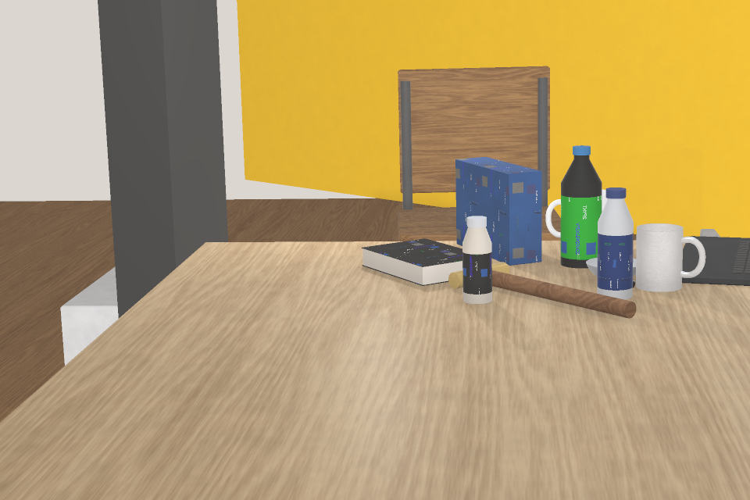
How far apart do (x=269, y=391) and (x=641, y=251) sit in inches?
28.73

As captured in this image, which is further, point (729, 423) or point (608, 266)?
point (608, 266)

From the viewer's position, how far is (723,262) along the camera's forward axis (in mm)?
2205

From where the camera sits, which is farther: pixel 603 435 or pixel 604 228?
pixel 604 228

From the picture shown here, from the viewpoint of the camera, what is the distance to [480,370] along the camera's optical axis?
1681mm

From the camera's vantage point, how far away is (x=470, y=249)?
6.586 feet

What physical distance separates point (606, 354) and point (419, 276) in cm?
48.4

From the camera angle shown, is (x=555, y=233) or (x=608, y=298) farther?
(x=555, y=233)

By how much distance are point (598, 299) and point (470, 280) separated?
0.198 meters

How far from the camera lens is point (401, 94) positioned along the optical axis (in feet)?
12.112

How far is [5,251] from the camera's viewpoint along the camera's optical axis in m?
5.675

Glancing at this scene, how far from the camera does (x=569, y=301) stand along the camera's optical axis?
78.23 inches

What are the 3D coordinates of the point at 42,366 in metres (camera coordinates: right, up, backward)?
(-0.983, -0.345, -3.941)

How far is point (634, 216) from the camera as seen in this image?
223.47 inches

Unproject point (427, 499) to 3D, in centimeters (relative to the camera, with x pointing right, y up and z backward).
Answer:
(5.0, -23.8, -127.2)

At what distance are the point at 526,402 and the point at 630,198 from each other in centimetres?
424.5

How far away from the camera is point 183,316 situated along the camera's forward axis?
1.995 metres
